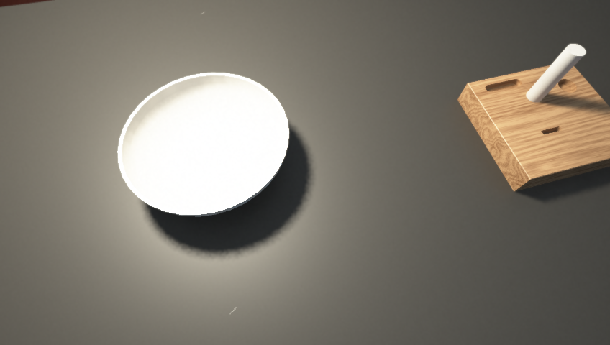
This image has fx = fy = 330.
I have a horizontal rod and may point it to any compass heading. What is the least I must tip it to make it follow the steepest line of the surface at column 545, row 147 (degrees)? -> 0
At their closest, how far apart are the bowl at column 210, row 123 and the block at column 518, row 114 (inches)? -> 7
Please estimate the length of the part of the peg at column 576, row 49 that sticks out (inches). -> 2
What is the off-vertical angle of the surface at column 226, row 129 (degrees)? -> 90
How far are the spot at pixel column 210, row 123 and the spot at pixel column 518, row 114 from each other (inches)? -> 11
